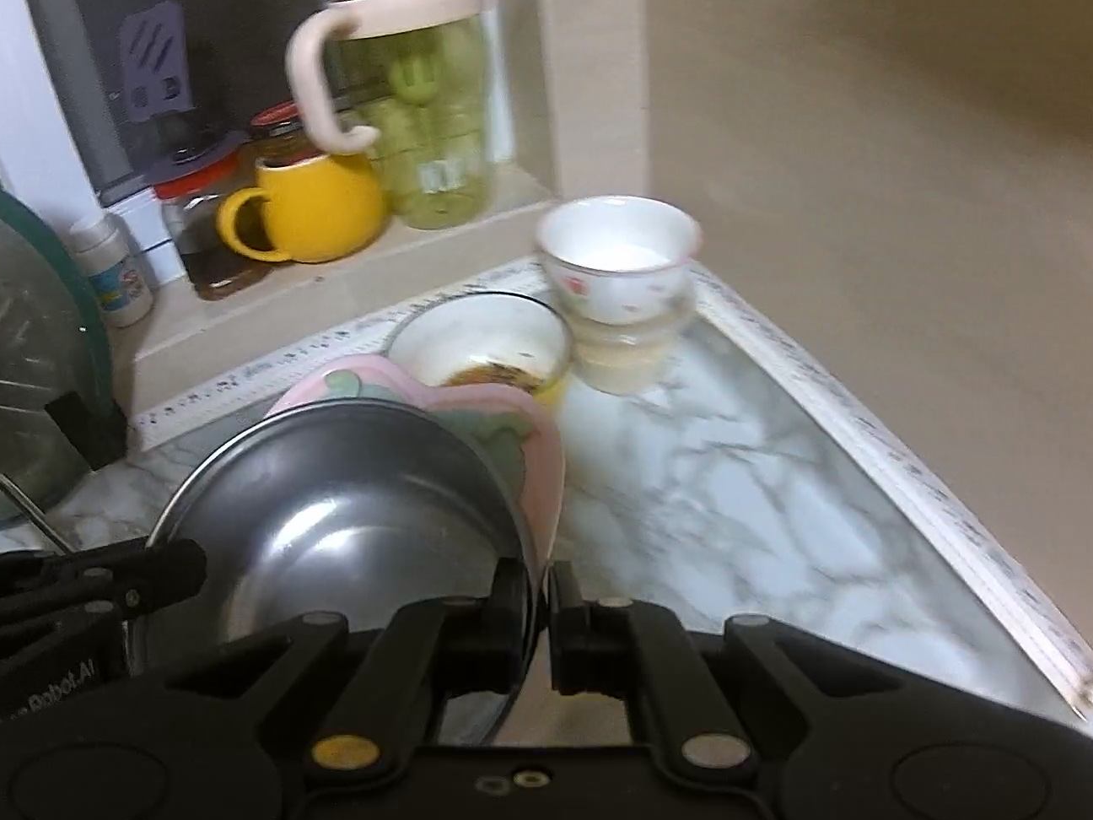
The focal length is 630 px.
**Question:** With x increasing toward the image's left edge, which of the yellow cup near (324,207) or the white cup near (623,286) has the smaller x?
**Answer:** the white cup

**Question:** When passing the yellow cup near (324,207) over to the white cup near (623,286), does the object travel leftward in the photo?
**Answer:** no

